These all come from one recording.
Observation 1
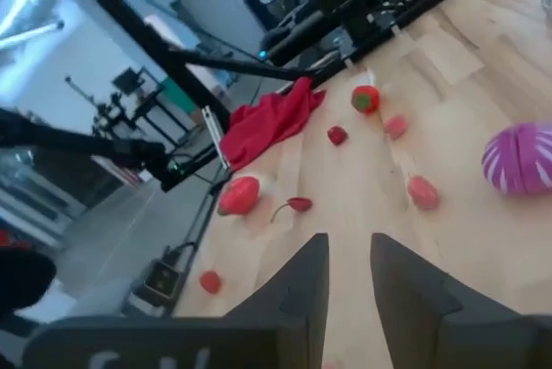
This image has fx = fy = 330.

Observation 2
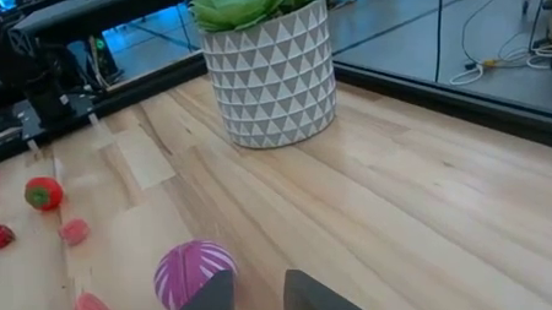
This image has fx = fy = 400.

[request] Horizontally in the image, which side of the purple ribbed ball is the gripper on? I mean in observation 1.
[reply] left
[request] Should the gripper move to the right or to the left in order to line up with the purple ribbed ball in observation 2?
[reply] left
